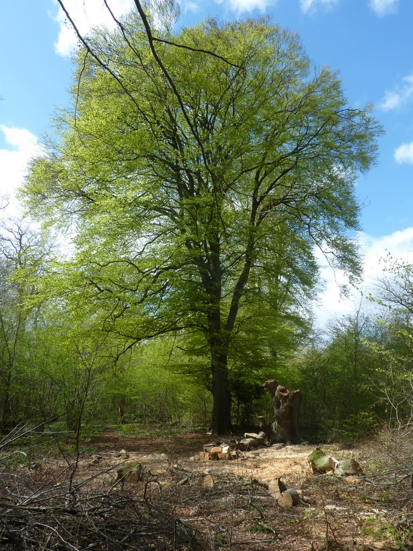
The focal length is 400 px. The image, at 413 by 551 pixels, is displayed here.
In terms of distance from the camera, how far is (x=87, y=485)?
5.19 meters

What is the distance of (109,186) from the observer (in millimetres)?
11633

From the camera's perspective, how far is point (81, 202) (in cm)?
1337

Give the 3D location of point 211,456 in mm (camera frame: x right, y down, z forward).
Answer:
(101, 3556, 7926)

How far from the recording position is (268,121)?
11.8m

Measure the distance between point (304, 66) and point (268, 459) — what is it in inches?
483

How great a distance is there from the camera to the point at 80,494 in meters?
2.94

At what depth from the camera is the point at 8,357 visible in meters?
9.98

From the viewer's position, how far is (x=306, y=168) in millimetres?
13039

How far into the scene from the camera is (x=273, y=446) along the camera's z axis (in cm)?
976

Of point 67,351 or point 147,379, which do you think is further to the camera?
point 147,379

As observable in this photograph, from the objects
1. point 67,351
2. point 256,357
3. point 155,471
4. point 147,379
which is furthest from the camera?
point 147,379

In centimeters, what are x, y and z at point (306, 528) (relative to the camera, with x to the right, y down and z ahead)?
(94, 238, 379)

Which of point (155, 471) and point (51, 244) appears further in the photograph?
point (51, 244)

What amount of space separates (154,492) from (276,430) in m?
7.01

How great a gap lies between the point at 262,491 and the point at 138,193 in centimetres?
859

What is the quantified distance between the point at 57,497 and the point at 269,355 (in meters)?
10.9

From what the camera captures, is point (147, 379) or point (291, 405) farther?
point (147, 379)

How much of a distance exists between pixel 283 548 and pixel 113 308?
7725 millimetres

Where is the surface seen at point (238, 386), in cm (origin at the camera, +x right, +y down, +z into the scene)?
(104, 358, 1302)

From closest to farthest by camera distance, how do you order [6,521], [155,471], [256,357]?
1. [6,521]
2. [155,471]
3. [256,357]

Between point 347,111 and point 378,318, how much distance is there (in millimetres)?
9388

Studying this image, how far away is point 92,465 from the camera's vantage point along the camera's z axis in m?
7.37
